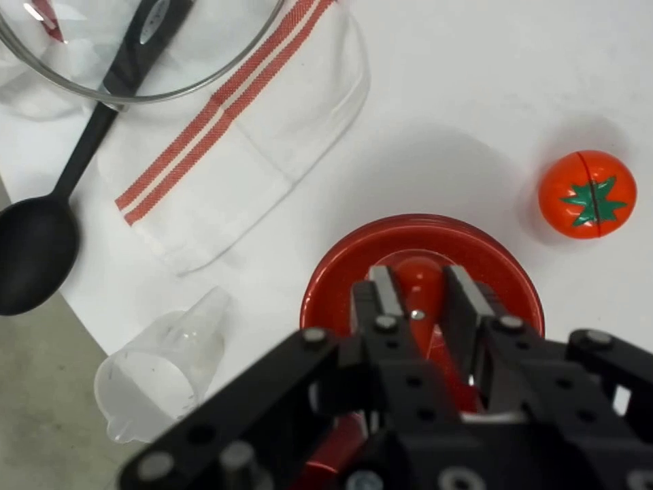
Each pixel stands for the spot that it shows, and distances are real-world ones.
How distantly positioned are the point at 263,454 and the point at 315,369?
0.069ft

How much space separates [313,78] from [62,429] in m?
1.90

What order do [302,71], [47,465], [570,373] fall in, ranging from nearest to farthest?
[570,373] → [302,71] → [47,465]

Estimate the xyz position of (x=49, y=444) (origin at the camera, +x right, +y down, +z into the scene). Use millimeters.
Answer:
(-1025, 741, 1844)

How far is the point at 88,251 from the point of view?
457mm

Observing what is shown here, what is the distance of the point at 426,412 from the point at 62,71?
385mm

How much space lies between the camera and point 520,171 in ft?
1.21

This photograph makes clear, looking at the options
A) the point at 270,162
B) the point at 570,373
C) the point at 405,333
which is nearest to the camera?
the point at 570,373

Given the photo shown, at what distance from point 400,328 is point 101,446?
199.8 cm

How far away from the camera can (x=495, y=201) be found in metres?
0.38

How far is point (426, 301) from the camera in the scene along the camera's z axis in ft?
0.53

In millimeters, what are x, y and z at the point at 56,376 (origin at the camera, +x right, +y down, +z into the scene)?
(-940, 456, 1731)

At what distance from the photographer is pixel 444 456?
0.256 feet

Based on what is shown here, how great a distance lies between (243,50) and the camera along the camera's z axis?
352 millimetres

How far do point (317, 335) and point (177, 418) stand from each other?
0.33 m

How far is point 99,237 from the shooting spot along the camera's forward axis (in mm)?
449

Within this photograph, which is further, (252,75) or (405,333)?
(252,75)

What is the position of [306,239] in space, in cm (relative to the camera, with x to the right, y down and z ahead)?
(-1.7, -0.4, 41.6)

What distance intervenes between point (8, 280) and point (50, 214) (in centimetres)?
7.0

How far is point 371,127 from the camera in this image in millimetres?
375

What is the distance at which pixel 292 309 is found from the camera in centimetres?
44.2

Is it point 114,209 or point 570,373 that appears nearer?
point 570,373
